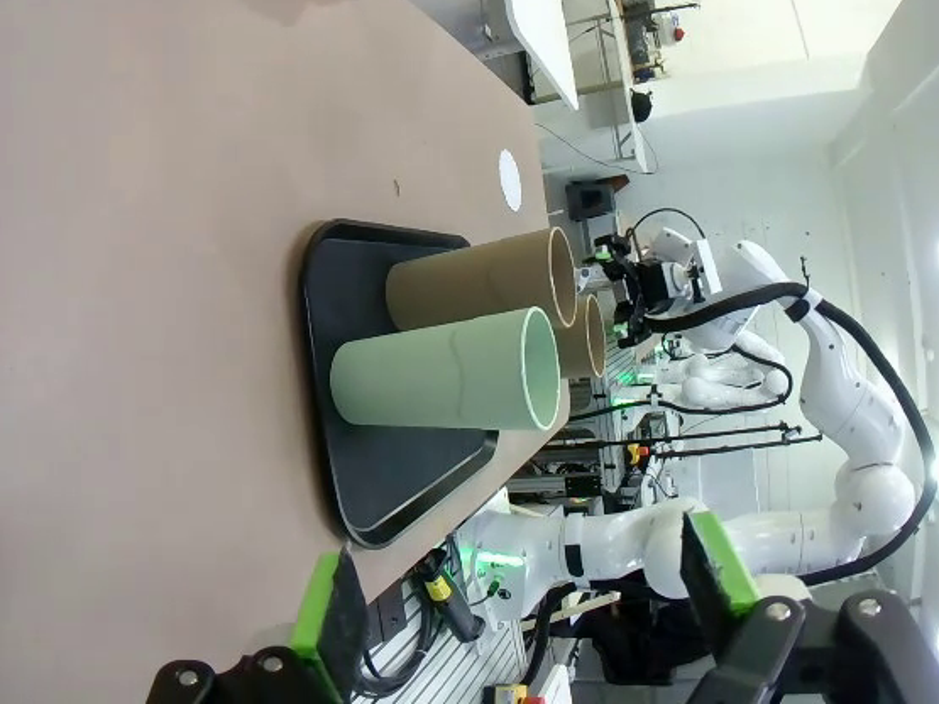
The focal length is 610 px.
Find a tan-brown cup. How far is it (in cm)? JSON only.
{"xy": [513, 273], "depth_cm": 48.2}
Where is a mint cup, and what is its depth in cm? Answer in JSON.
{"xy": [483, 373], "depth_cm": 38.5}
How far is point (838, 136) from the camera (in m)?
4.419
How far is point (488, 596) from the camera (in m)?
0.952
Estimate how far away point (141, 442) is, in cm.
26.7
